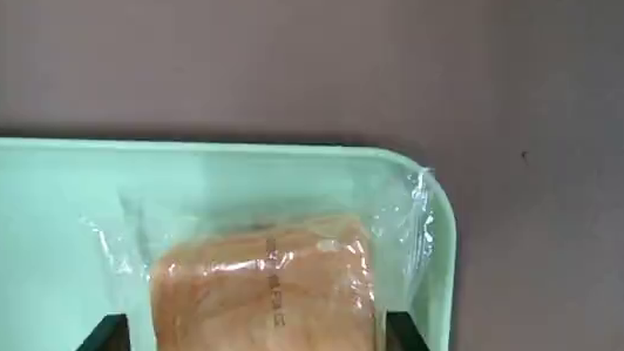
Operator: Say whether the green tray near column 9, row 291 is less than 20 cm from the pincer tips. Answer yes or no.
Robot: Yes
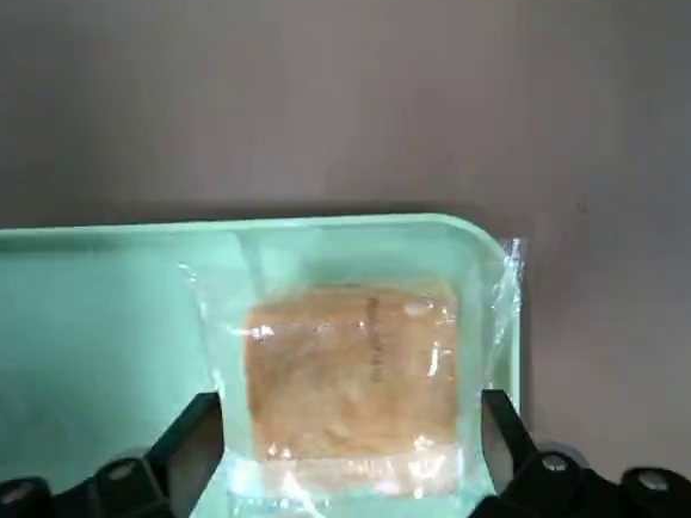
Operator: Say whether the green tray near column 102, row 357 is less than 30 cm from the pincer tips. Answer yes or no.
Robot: Yes
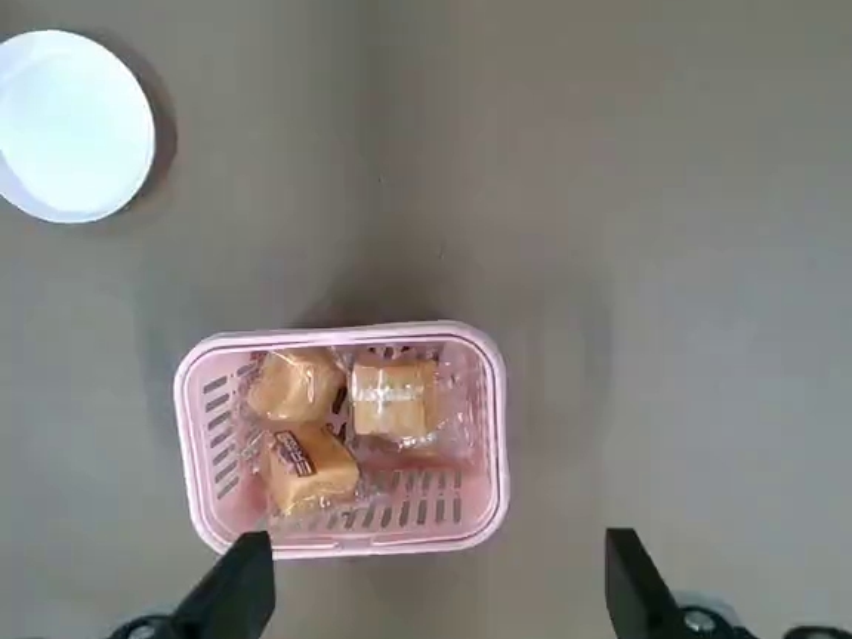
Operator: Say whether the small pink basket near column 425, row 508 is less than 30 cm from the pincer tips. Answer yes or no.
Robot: No
